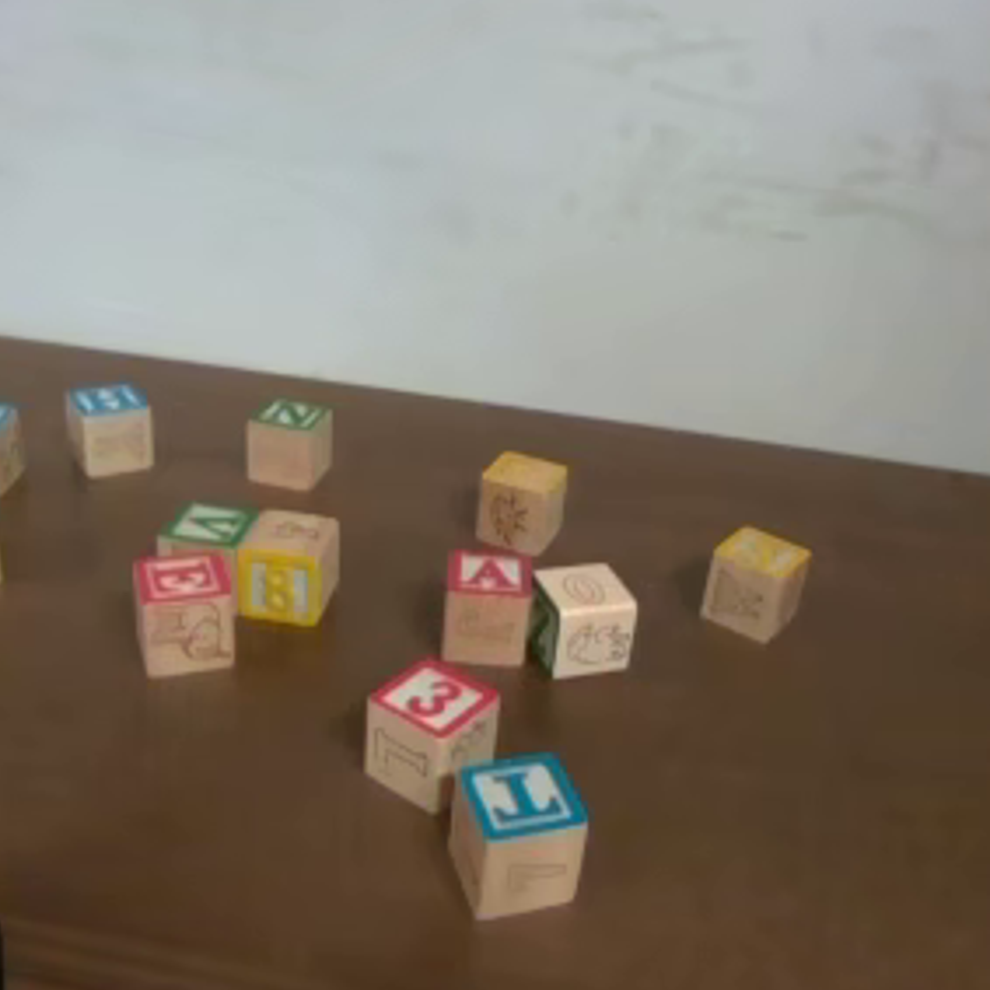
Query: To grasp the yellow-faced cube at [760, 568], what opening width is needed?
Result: 1.3 inches
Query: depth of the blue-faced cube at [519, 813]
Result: 12.2 inches
